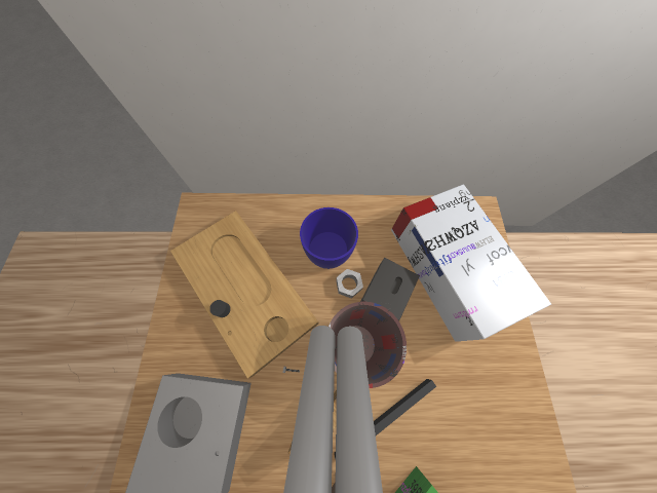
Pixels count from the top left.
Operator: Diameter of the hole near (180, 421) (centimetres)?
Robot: approx. 4.5 centimeters
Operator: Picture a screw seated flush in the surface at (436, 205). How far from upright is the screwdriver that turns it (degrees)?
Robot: approx. 0°
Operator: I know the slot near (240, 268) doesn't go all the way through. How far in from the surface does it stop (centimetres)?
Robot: approx. 0.5 centimeters
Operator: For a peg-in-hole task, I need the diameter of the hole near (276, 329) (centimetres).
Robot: approx. 3.0 centimeters
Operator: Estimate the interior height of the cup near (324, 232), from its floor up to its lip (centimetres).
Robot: approx. 5.6 centimeters
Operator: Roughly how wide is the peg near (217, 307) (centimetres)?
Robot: approx. 1.8 centimeters
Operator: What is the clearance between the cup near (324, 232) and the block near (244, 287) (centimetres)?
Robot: approx. 3.9 centimeters
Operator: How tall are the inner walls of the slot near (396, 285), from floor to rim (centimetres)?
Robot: approx. 0.7 centimeters
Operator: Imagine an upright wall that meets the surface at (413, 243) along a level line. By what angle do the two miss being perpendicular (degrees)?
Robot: approx. 90°
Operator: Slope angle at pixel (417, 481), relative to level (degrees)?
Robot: approx. 90°
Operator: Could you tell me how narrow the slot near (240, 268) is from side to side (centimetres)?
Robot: approx. 4.1 centimeters
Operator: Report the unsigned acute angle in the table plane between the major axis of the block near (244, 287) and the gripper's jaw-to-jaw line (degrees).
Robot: approx. 50°
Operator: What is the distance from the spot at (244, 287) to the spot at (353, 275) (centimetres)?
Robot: approx. 14.2 centimeters
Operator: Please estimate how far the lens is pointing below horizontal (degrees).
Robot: approx. 68°
